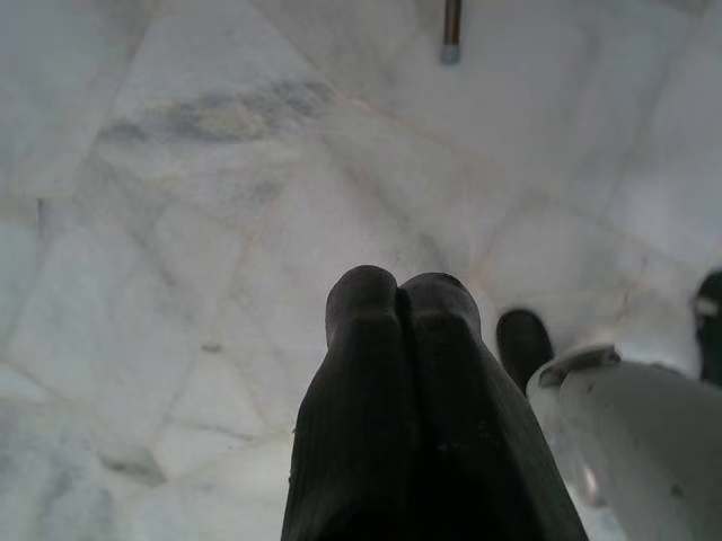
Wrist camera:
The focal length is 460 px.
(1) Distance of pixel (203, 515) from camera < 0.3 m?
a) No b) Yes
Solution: a
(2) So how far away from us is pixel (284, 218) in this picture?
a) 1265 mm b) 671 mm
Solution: b
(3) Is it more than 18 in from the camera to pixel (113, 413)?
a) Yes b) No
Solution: a
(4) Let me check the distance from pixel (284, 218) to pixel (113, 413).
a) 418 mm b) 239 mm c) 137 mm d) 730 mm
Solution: a
